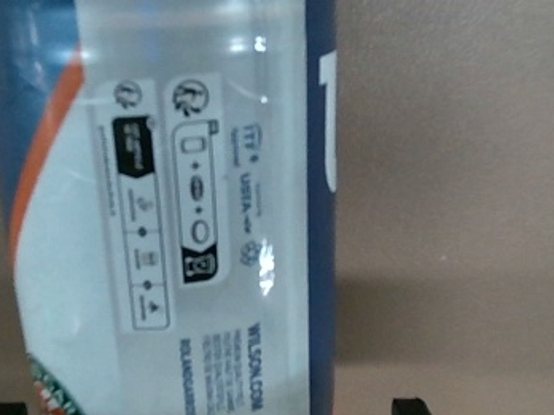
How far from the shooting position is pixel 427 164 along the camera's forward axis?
170 mm

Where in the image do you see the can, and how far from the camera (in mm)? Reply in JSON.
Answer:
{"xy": [179, 282], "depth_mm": 108}

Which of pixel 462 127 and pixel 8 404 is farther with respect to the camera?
pixel 462 127

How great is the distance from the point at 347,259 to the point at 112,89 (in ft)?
0.335

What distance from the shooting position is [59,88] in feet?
0.317

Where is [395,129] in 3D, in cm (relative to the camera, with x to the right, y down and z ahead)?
(3.2, -2.1, 16.6)

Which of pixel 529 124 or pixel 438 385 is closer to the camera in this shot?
pixel 529 124

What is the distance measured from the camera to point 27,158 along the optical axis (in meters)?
0.104

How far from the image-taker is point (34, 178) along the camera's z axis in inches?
4.11

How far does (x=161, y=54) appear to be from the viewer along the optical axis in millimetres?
95

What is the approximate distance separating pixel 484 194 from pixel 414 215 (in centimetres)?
2.0

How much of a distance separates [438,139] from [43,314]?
0.109 meters

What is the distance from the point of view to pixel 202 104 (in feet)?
0.324

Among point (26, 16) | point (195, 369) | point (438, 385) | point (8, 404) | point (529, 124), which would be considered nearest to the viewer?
point (26, 16)

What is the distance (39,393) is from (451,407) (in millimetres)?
130

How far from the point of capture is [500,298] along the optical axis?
0.185 meters

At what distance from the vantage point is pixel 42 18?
0.305ft

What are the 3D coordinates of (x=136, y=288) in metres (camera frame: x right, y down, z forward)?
(-0.025, 0.014, 0.108)
